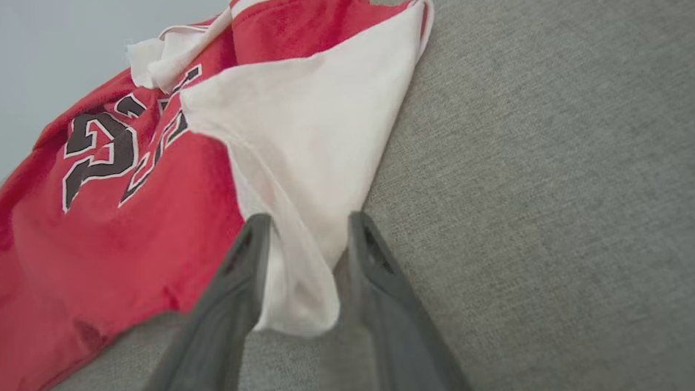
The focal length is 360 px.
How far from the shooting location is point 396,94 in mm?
156

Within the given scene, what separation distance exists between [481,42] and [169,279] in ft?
0.54

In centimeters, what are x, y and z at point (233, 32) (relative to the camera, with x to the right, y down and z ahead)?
(-7.0, -10.1, 22.1)

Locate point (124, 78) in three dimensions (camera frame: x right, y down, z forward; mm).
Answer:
(-179, -95, 279)

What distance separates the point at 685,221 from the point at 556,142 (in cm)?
4.1

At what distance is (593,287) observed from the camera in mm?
98

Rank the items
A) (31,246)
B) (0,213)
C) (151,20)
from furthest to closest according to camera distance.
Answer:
(151,20)
(0,213)
(31,246)

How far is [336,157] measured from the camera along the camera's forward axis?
14.8 centimetres

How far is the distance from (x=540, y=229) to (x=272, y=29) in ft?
0.52

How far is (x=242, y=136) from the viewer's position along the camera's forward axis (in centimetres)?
15.1

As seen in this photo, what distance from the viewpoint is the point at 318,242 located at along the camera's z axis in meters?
0.13

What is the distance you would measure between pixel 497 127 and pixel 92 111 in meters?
0.30

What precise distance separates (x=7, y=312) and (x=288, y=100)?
234 millimetres

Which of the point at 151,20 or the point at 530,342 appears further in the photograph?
the point at 151,20

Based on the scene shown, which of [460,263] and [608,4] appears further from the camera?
[608,4]

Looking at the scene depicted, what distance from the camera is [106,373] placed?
0.488 feet

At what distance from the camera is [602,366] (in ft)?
0.29

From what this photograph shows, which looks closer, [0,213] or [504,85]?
[504,85]

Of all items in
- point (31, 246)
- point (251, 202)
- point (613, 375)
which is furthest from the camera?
point (31, 246)

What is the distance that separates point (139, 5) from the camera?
0.55 metres

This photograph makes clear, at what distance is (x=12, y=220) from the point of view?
9.47 inches

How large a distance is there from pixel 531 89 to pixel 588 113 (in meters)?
0.02

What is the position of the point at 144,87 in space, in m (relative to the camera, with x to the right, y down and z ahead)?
(-0.141, -0.075, 0.242)
